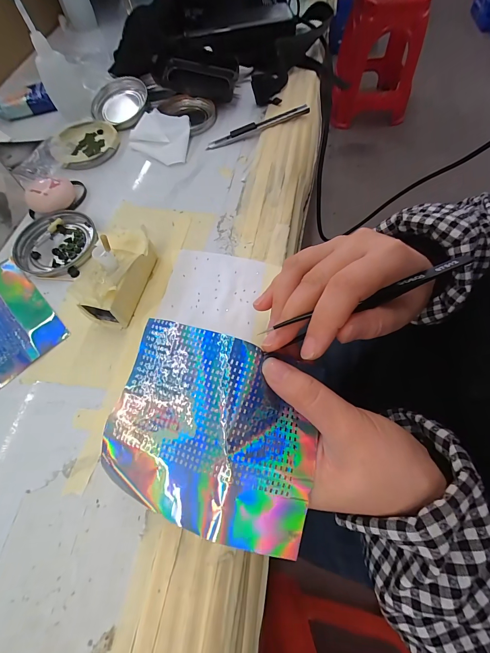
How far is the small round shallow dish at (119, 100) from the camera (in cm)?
37.6
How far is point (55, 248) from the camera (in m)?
0.28
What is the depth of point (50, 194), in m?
0.29
